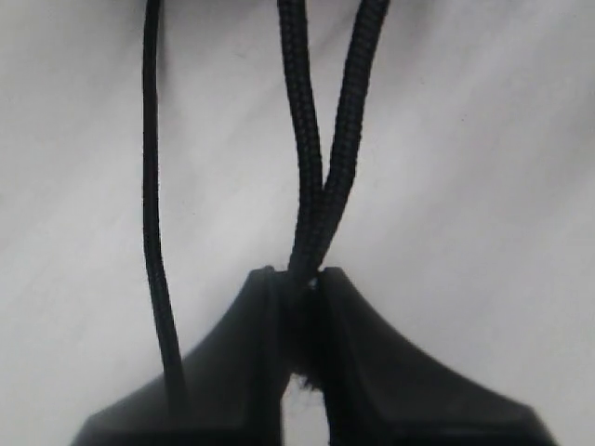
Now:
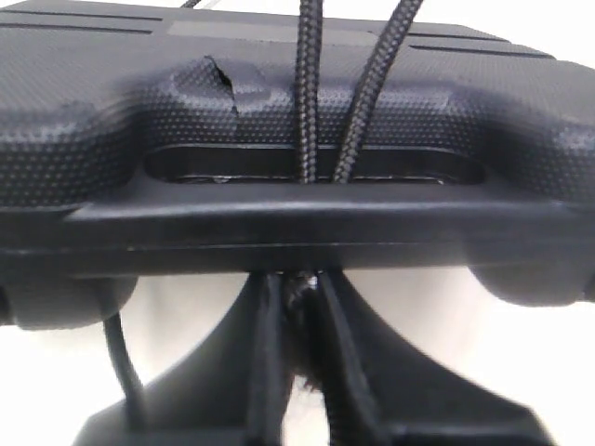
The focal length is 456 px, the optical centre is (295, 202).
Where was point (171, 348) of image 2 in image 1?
[228, 199]
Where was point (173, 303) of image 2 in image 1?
[227, 158]
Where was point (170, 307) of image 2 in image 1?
[225, 161]
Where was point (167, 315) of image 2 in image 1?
[223, 169]
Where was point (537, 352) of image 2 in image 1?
[590, 209]
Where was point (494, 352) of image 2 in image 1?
[545, 208]
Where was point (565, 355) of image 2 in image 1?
out of view
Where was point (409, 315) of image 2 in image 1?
[460, 172]
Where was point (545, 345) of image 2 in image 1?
out of view
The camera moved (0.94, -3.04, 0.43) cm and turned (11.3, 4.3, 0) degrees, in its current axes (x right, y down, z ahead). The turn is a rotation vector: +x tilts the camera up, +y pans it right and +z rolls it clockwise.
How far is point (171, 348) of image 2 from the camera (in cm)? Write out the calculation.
Same point in image 1: (228, 199)
Lens distortion: small
Without the rotation = (228, 199) rotated by (-11.3, -4.3, 0) degrees = (191, 291)
Shift in y = 291 - 348 = -57 px
Pixels from centre = 291 - 202 = 89 px
Depth = (focal length × move down - pixels from centre × move ahead) / shift = (456 × (-3.04) - 89 × 0.43) / (-57) = (-1386.24 - 38.27) / (-57) = -1424.51 / (-57) = 25.0 cm
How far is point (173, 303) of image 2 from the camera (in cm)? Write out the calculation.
Same point in image 1: (227, 158)
Lens distortion: small
Without the rotation = (227, 158) rotated by (-11.3, -4.3, 0) degrees = (191, 248)
Shift in y = 248 - 303 = -55 px
Pixels from centre = 248 - 202 = 46 px
Depth = (focal length × move down - pixels from centre × move ahead) / shift = (456 × (-3.04) - 46 × 0.43) / (-55) = (-1386.24 - 19.78) / (-55) = -1406.02 / (-55) = 25.6 cm
